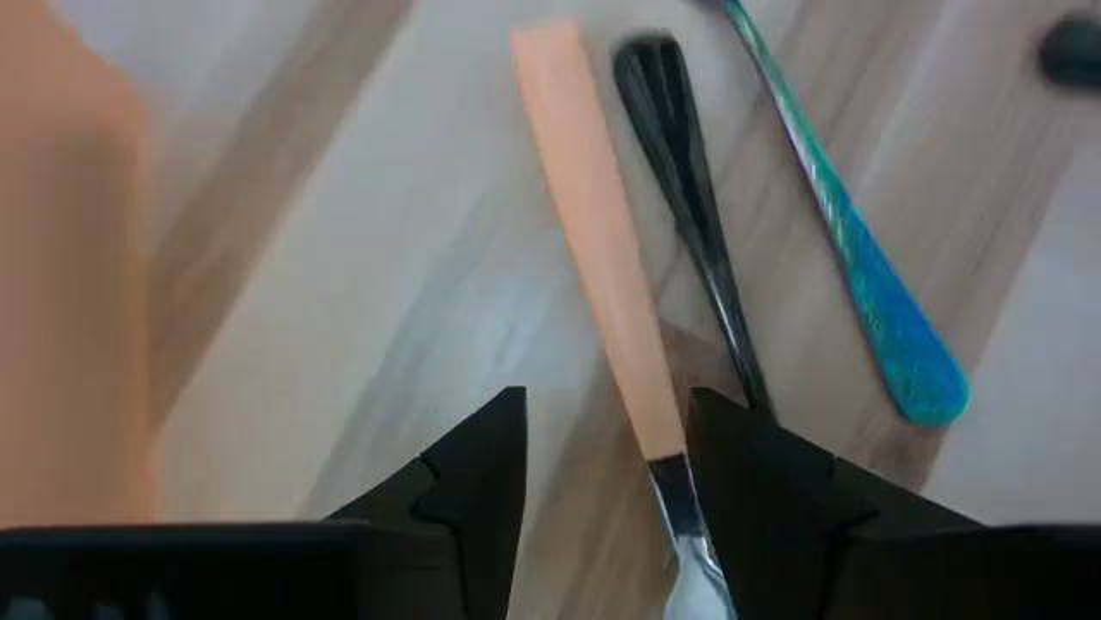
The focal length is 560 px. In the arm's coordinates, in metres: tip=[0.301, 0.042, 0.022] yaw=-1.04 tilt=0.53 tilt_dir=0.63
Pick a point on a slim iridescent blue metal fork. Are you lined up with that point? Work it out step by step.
Slim iridescent blue metal fork: at (922, 376)
Going straight down, the gripper lands at: (604, 413)
Offset right in the picture ≈ 0.075 m
Offset up in the picture ≈ 0.008 m
Picture right, in the arm's axes = (cos(yaw), sin(yaw)) = (cos(-1.04), sin(-1.04)) = (0.506, -0.862)
Picture up, in the arm's axes = (-sin(yaw), cos(yaw)) = (0.862, 0.506)
Move = offset right * picture right + offset up * picture up = 0.075 * (0.506, -0.862) + 0.008 * (0.862, 0.506) = (0.045, -0.061) m
Goal = tip + move = (0.301, 0.042) + (0.045, -0.061) = (0.346, -0.019) m
Length of the move = sqrt(0.045^2 + (-0.061)^2) = 0.076 m
Lined up (within 0.02 m)? 0.076 >= 0.02, so no
